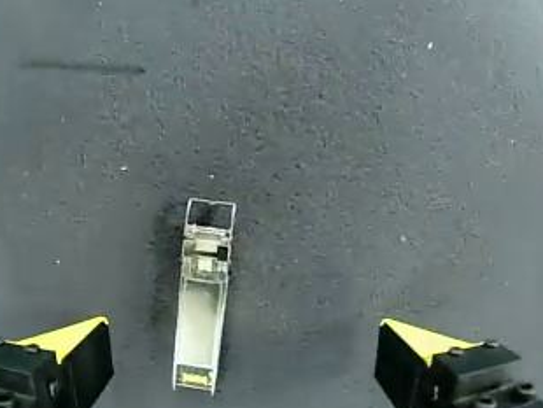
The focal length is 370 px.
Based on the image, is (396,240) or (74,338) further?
(396,240)

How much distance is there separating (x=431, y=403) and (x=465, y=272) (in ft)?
0.198

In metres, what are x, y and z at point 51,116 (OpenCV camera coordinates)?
(-0.076, -0.030, 0.108)

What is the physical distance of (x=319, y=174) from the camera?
0.372 feet

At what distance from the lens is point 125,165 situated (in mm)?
111

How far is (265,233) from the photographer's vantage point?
0.113 metres

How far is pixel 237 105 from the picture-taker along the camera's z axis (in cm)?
11.1

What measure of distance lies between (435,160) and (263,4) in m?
0.078

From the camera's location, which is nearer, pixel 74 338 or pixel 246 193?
pixel 74 338

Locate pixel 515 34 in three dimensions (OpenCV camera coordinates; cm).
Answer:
(10.3, -6.8, 11.6)

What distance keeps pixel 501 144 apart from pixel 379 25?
0.063 meters

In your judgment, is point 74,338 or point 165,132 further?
point 165,132

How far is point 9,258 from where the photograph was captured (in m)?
0.109

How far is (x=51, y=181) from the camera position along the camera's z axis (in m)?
0.109

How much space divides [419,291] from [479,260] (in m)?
0.026

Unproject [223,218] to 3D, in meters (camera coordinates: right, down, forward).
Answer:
(-0.015, 0.004, 0.112)

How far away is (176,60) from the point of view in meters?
0.110

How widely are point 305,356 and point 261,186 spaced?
58mm

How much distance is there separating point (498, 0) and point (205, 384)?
0.184 m

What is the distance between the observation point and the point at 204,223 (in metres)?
0.112

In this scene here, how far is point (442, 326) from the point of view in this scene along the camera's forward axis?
0.386ft
